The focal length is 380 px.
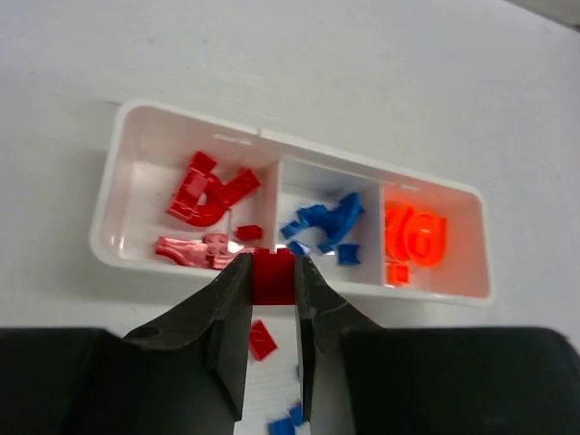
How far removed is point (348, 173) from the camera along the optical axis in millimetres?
282

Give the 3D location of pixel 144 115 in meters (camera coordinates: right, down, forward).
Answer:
(-0.086, -0.061, 0.224)

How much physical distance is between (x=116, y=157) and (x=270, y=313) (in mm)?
148

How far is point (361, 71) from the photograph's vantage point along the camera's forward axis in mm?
384

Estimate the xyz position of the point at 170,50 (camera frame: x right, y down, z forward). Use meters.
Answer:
(-0.096, -0.134, 0.304)

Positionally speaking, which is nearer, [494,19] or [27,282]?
[27,282]

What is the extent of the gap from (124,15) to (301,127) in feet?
0.541

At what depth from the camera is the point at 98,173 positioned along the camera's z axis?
25.5 centimetres

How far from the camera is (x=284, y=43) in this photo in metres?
0.353

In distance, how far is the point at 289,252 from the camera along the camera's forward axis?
0.148m

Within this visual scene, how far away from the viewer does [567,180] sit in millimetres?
484

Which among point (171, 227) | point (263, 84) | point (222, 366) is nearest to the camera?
point (222, 366)

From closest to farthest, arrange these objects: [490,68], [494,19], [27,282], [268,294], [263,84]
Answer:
[268,294]
[27,282]
[263,84]
[490,68]
[494,19]

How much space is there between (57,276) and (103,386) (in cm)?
23.1

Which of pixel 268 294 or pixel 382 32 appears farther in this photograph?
pixel 382 32

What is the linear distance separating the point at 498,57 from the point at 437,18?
107 millimetres

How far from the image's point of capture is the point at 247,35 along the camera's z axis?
0.339 m

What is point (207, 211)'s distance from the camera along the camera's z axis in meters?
0.261

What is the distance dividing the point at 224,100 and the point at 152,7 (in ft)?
0.313

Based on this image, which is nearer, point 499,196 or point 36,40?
point 36,40

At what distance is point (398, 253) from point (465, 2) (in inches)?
15.67

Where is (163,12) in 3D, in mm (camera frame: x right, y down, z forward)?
(-104, -168, 310)

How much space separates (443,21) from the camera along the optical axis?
46.9 cm
